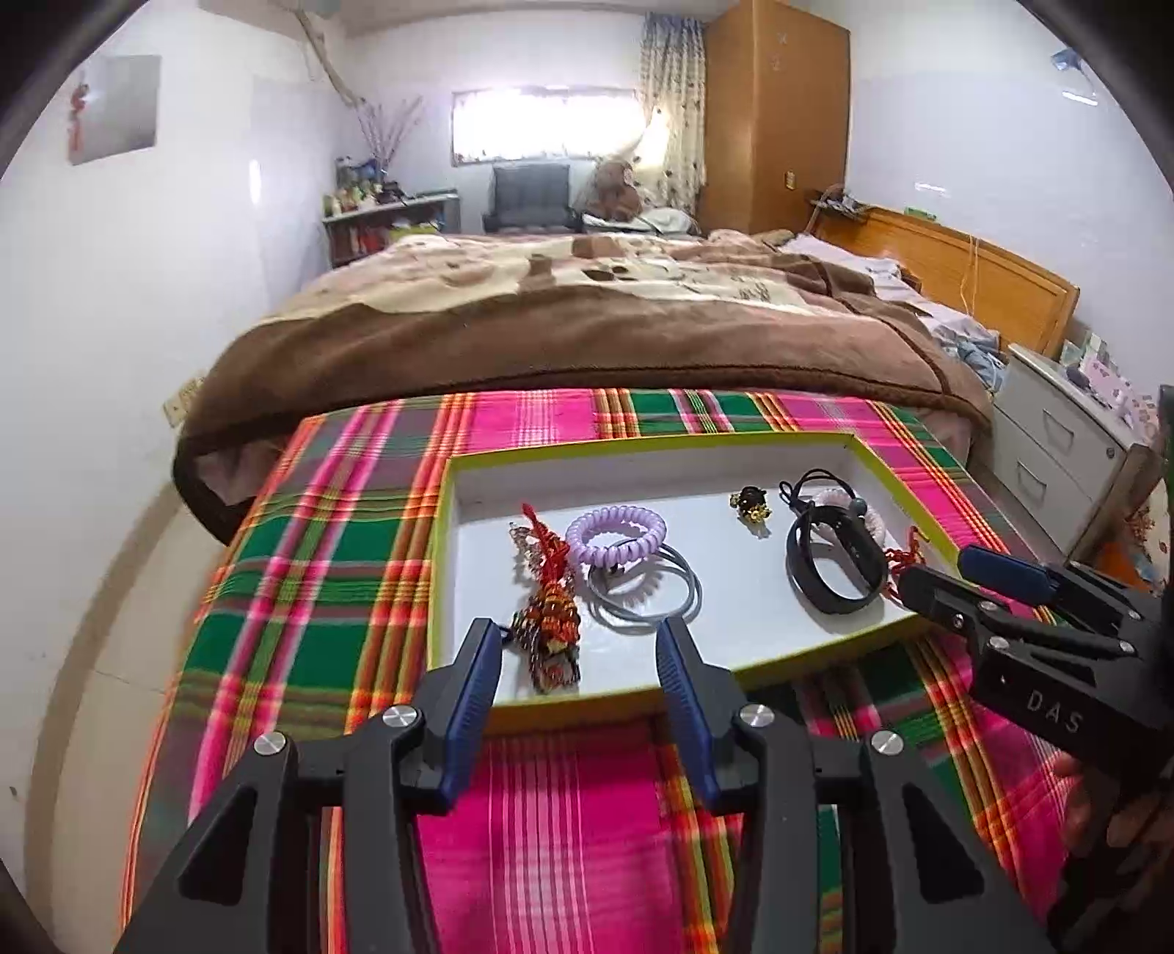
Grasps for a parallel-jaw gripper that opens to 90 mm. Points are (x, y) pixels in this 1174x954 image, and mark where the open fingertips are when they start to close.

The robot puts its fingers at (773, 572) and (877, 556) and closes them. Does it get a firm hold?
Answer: Yes

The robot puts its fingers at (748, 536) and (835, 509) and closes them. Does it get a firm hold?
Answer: No

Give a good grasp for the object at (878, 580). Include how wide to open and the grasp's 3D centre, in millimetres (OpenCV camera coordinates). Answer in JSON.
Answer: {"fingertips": [[769, 531], [893, 607]], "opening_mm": 86, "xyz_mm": [138, 31, 220]}

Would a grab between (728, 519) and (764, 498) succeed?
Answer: Yes

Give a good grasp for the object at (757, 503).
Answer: [[727, 524], [769, 498]]

